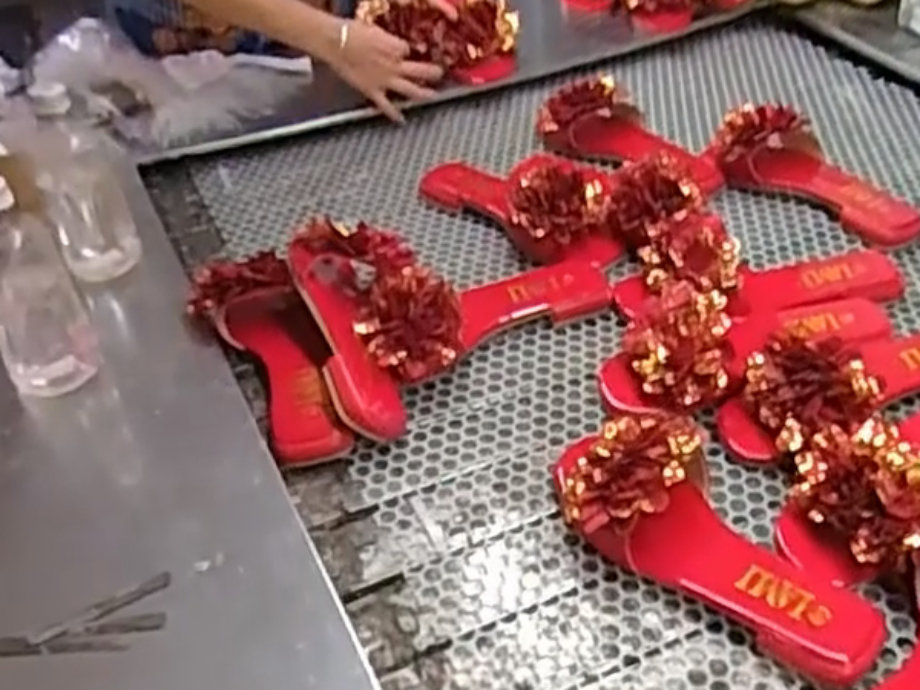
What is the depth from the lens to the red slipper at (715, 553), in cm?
68.2
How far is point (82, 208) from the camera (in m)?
0.911
